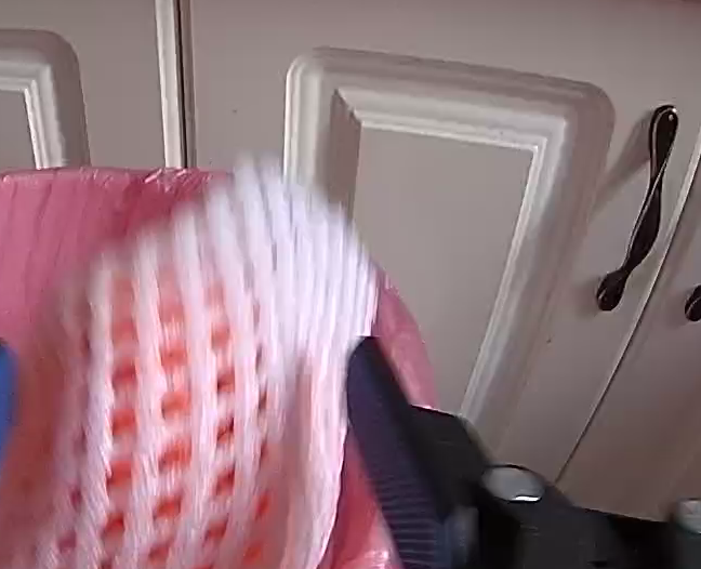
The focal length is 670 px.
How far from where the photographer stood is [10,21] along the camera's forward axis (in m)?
0.327

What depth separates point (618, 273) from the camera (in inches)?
14.71

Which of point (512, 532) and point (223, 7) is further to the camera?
point (223, 7)

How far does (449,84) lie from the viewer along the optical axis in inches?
12.99

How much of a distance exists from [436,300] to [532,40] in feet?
0.553

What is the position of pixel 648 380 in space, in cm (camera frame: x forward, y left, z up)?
(42.9, -21.0, -7.0)

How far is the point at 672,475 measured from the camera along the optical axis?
1.601ft

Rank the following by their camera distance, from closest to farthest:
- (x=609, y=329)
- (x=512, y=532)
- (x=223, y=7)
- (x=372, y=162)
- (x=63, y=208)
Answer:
(x=512, y=532) < (x=63, y=208) < (x=223, y=7) < (x=372, y=162) < (x=609, y=329)

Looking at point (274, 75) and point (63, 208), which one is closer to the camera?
point (63, 208)

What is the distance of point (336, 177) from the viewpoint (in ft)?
1.215

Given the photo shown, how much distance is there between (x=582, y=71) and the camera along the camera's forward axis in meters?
0.310

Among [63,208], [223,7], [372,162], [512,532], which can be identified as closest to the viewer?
[512,532]

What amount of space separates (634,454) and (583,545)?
0.455 m

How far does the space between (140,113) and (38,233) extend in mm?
123

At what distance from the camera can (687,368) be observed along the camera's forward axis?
1.373ft

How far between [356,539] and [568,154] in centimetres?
26.0

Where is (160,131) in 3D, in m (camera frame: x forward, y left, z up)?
(0.362, 0.107, 0.087)

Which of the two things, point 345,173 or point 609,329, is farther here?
point 609,329

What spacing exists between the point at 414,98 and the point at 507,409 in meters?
0.234

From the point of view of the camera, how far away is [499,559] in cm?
8.2

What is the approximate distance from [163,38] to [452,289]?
0.222m

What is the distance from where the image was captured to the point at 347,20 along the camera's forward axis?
0.309 meters

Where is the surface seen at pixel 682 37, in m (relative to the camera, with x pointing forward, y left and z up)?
(0.289, -0.173, 0.112)
